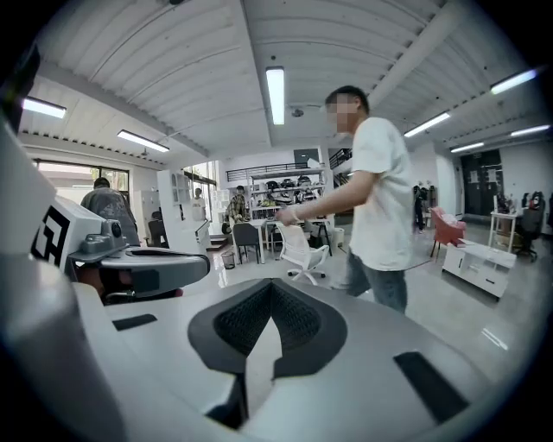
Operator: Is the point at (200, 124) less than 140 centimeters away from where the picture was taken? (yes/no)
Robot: No.
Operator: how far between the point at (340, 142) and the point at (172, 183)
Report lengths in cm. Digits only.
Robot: 437.4
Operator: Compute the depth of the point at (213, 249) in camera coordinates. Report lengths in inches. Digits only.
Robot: 127.5
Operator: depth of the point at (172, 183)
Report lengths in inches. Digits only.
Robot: 79.3
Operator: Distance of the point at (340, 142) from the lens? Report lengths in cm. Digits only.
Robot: 333.0
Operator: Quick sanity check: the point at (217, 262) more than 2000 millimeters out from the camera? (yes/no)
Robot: Yes.
